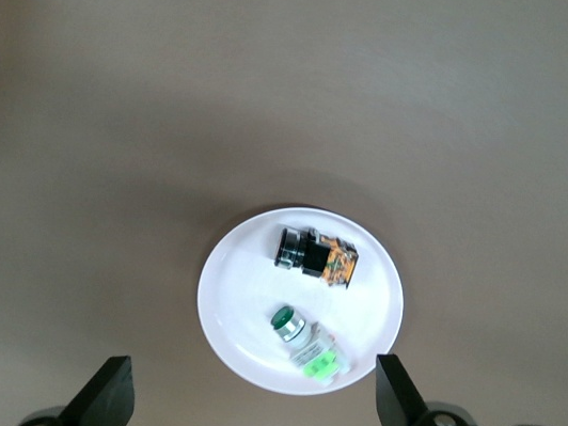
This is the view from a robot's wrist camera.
How far does the camera sit from the spot at pixel [101, 130]? (in metres) 0.359 meters, roughly.
what depth is the spot at pixel [20, 12] at
(in metres) I'd estimate 0.338 meters.
Tell me the distance from the camera to the spot at pixel [555, 381]. (in metres) The camera is 0.393 meters from the spot at pixel [555, 381].
